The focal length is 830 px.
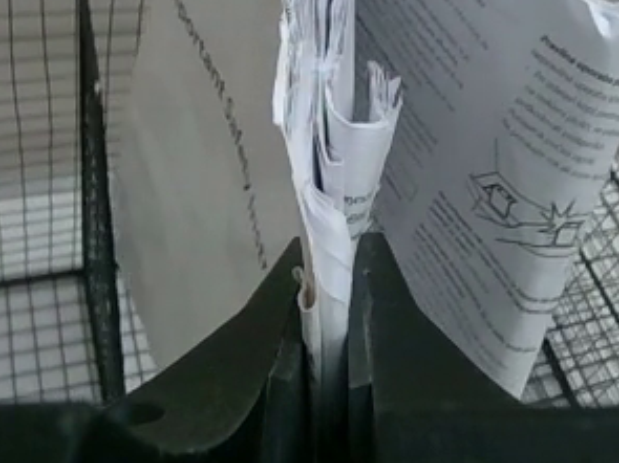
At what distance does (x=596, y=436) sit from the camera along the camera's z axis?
0.108 ft

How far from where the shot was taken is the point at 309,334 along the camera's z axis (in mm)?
101

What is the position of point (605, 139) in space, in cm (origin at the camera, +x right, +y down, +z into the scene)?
(4.9, -1.5, 13.4)

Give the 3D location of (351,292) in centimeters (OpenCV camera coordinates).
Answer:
(0.6, 0.8, 11.3)

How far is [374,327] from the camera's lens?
0.324ft

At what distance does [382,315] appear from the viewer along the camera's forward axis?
103mm

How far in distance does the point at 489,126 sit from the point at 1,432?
12.5 centimetres

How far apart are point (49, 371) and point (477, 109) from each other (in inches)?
16.54

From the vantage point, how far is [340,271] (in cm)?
11.8

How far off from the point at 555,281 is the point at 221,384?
0.087m

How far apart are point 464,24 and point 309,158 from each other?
0.044 m

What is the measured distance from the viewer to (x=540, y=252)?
150 mm

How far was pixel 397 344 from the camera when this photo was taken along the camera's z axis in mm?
94

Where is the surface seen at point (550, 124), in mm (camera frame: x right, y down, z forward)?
(41, -18, 138)

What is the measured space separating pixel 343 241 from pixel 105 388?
1.315ft

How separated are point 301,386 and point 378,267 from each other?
0.038m

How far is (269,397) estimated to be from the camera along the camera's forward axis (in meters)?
0.080

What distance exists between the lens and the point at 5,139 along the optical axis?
1.788 feet
